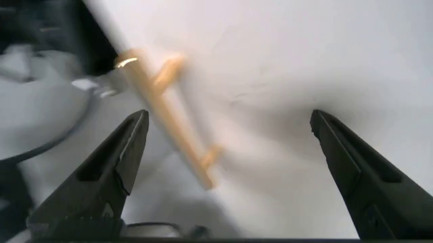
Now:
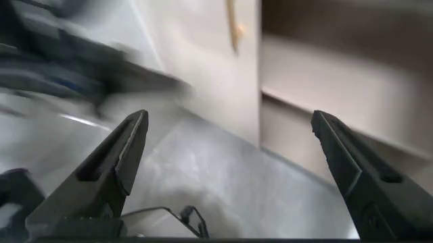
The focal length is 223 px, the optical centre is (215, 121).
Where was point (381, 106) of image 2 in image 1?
out of view
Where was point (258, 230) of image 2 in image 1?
out of view
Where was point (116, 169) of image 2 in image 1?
on the gripper
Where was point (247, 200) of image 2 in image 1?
out of view
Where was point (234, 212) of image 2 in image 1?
out of view
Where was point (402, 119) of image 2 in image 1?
out of view
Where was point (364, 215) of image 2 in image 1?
on the gripper
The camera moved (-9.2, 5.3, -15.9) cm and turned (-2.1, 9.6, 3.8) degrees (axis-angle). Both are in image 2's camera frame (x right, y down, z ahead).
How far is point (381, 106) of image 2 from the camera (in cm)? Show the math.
In image 1: out of view, so can't triangulate
Depth by eye ≈ 51.1 cm
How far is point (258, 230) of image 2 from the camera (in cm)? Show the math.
In image 1: out of view, so can't triangulate
Depth by eye ≈ 76.2 cm
